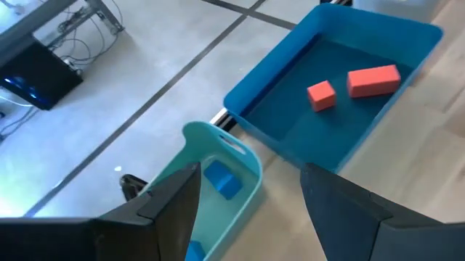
Q: A sideways reach starts at the small blue cube block located at (x=196, y=247) and ends at the red block located at (x=372, y=82). Which image direction is that, right or left?
A: Right.
Q: If this photo were flipped horizontally, which side of the red block located at (x=372, y=82) would the small blue cube block located at (x=196, y=247) appear on, right or left?
A: Right.
Q: Rotate this image 180 degrees: would the small blue cube block located at (x=196, y=247) then appear lower than the red block located at (x=372, y=82)?
A: No.
